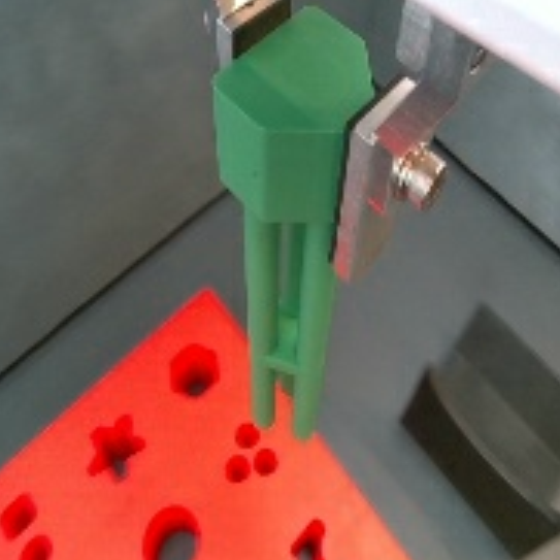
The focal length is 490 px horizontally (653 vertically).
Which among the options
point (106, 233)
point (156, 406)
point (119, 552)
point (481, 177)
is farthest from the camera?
point (481, 177)

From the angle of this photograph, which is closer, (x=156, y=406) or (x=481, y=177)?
(x=156, y=406)

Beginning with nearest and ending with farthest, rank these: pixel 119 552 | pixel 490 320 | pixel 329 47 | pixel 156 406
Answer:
1. pixel 329 47
2. pixel 119 552
3. pixel 156 406
4. pixel 490 320

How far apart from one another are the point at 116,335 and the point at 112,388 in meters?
0.08

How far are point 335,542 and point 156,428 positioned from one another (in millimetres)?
139

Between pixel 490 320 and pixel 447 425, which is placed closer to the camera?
pixel 447 425

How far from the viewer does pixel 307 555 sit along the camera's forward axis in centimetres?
35.8

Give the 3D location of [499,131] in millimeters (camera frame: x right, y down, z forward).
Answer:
(236, -120, 523)

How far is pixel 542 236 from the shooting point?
0.51m

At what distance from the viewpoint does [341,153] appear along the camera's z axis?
0.13m

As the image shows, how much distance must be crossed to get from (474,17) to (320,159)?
0.198 ft

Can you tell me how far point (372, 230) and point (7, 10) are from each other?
38.9 centimetres

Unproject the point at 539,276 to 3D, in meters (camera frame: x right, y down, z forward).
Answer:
(0.262, -0.002, 0.489)

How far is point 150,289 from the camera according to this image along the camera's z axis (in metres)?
0.46

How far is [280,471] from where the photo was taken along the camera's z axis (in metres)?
0.34

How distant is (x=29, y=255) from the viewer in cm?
41.3

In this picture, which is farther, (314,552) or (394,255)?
(394,255)

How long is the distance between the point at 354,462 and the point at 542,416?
6.31 inches

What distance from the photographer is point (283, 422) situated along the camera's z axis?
35.7 cm

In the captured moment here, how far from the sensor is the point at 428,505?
1.257 ft

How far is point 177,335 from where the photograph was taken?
382 mm

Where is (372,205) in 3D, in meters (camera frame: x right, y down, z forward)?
(0.024, -0.014, 0.124)

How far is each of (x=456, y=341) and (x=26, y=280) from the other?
38.2cm
